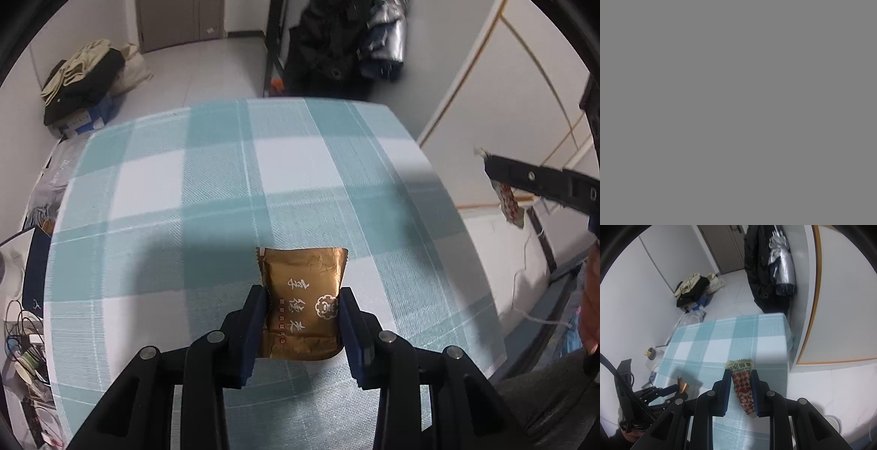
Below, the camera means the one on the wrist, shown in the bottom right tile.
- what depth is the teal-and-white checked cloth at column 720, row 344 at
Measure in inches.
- About 11.4 inches from the camera.
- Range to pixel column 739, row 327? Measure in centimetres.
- Estimated at 30.0 centimetres.
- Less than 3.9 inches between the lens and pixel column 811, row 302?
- no
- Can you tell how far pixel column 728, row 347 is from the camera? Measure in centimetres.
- Depth: 27.5 centimetres.
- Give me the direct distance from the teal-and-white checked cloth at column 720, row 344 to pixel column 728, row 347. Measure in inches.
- Roughly 1.0 inches.
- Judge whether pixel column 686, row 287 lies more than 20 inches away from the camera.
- yes
